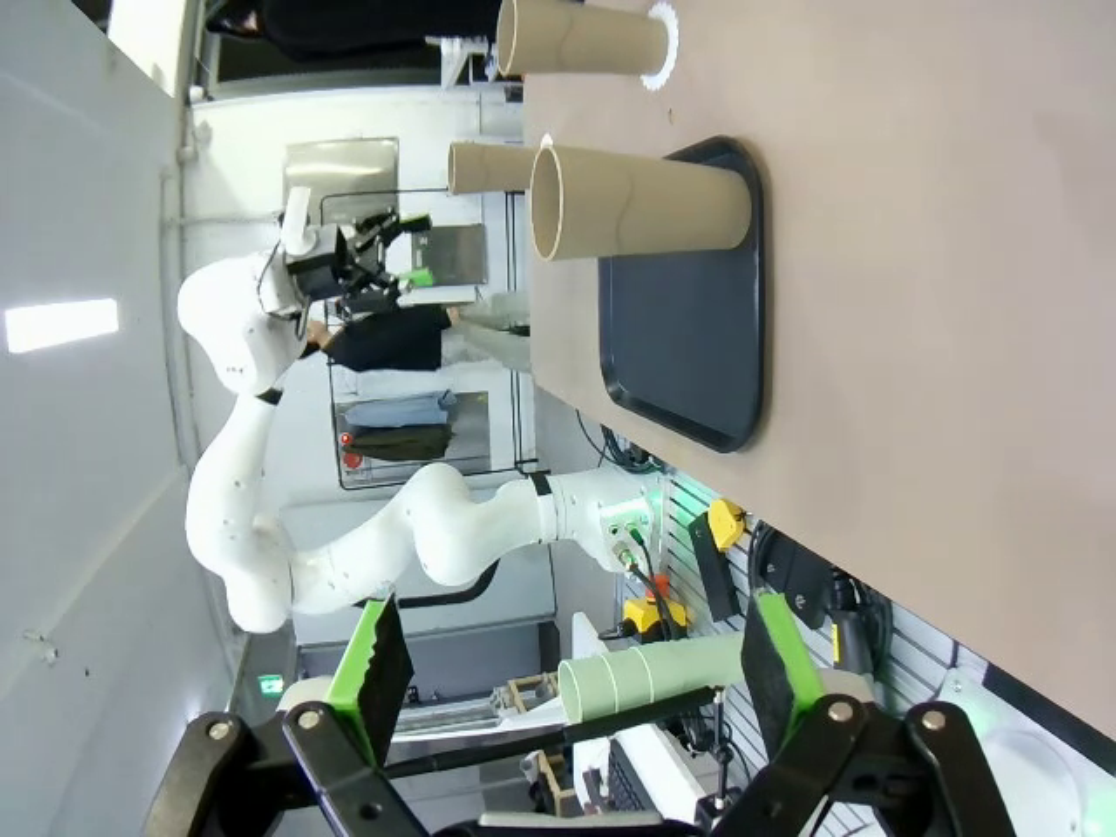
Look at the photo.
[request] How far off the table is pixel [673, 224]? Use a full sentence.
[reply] Pixel [673, 224] is 7.0 cm above the table.
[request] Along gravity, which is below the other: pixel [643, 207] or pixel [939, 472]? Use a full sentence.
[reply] Of pixel [643, 207] and pixel [939, 472], pixel [939, 472] is lower.
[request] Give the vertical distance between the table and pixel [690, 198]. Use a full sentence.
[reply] Pixel [690, 198] is 5.7 cm above the table.
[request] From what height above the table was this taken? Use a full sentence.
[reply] The camera is 28.9 cm above the table.
